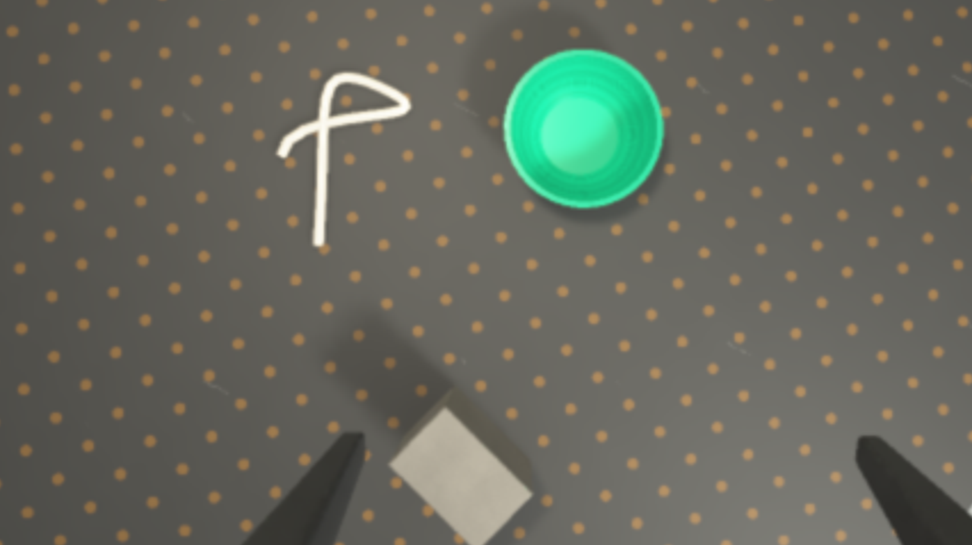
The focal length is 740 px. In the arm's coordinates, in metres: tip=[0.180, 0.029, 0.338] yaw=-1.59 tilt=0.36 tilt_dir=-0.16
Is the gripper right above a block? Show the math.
Block: at (464, 468)
Spot straight below the gripper: (545, 308)
Error right in the picture ≈ -0.043 m
Error up in the picture ≈ -0.076 m
Picture right, in the arm's axes = (cos(yaw), sin(yaw)) = (cos(-1.59), sin(-1.59)) = (-0.019, -1.000)
Picture up, in the arm's axes = (-sin(yaw), cos(yaw)) = (1.000, -0.019)
Move = error right × picture right + error up × picture up = -0.043 × (-0.019, -1.000) + (-0.076) × (1.000, -0.019) = (-0.075, 0.044) m
New position = tip + move = (0.180, 0.029) + (-0.075, 0.044) = (0.105, 0.073) m
Distance to move = √((-0.075)² + 0.044²) = 0.087 m
Lined up (within 0.02 m)? 0.087 ≥ 0.02, so no
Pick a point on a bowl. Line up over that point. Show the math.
Bowl: at (582, 128)
Spot straight below the gripper: (545, 308)
Error right in the picture ≈ 0.022 m
Error up in the picture ≈ 0.108 m
Picture right, in the arm's axes = (cos(yaw), sin(yaw)) = (cos(-1.59), sin(-1.59)) = (-0.019, -1.000)
Picture up, in the arm's axes = (-sin(yaw), cos(yaw)) = (1.000, -0.019)
Move = error right × picture right + error up × picture up = 0.022 × (-0.019, -1.000) + 0.108 × (1.000, -0.019) = (0.108, -0.024) m
New position = tip + move = (0.180, 0.029) + (0.108, -0.024) = (0.288, 0.005) m
Distance to move = √(0.108² + (-0.024)²) = 0.111 m
Lined up before the move (within 0.02 m)? 0.111 ≥ 0.02, so no
